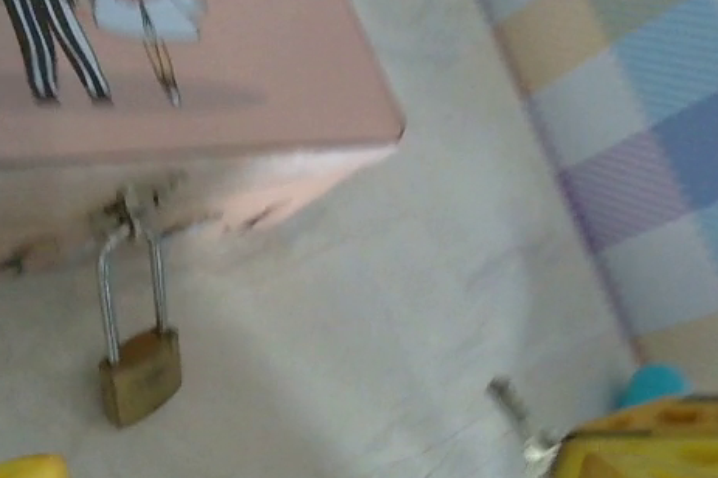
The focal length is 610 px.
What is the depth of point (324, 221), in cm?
32.9
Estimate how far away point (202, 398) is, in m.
0.242
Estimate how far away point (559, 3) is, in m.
0.606
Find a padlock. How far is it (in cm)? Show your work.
Position in the image: (138, 368)
Edge pixels: (105, 325), (168, 324)
Span in the image = √((168 - 105)² + (325 - 324)²) = 63 px
Physical span ≈ 2.1 cm
Depth = focal length · physical span / span in the image = 610 · 2.1 / 63 = 20.3 cm
